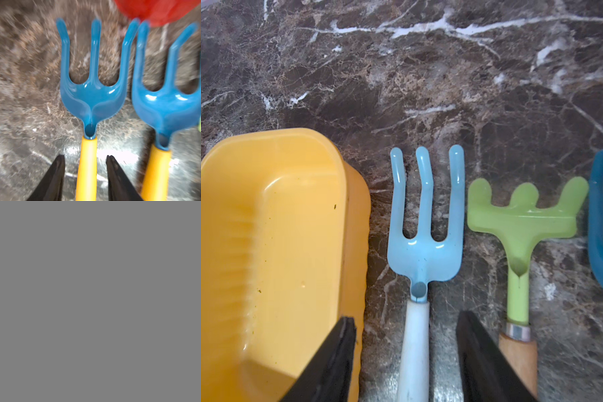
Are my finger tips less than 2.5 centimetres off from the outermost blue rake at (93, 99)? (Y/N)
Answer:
N.
